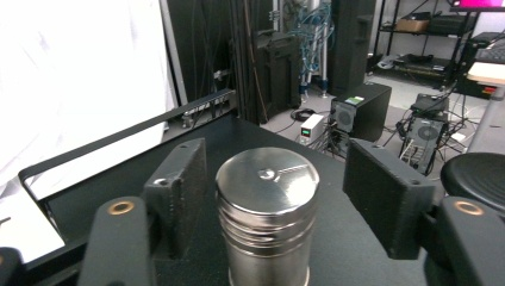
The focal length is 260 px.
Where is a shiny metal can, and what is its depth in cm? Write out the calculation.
Location: (267, 179)
Edges: (219, 216), (315, 216)
Size in pixels = 315 - 219 = 96 px
Real size ≈ 3.6 cm
Depth = focal length · real size / size in pixels = 260 · 3.6 / 96 = 9.8 cm
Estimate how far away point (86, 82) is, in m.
1.431
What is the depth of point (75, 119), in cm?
144.6
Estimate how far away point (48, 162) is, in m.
0.202
